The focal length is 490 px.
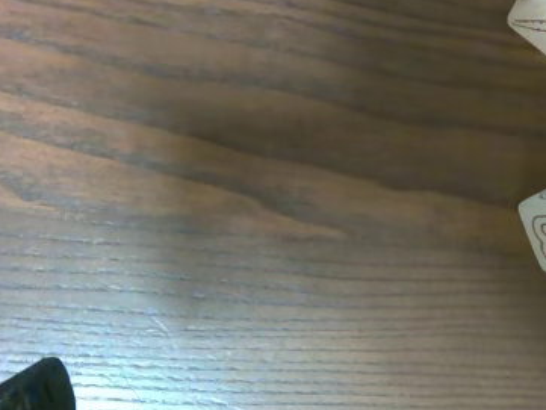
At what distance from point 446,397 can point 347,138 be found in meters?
0.106

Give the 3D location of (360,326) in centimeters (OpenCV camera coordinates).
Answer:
(3.3, 4.5, 18.0)

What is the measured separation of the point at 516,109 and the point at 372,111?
0.199ft

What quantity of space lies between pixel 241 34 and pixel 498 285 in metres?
0.137

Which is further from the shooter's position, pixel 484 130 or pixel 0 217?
pixel 484 130

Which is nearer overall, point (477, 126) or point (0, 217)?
point (0, 217)

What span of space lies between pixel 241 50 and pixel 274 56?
0.040 ft

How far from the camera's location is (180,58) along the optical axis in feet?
0.584

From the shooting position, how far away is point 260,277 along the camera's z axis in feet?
0.582

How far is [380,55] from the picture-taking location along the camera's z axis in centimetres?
18.6

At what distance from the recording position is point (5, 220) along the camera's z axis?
16.9cm

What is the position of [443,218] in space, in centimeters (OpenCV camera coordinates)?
(6.6, 0.5, 18.6)

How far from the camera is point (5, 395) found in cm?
7.9

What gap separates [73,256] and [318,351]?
92 mm

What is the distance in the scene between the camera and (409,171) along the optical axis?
185 millimetres

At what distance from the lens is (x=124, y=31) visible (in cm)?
17.6

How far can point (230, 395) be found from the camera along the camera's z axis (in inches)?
6.86

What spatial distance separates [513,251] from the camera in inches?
7.42

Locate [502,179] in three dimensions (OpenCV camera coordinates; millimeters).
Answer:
(92, -10, 189)

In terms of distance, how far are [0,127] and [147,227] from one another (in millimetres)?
58
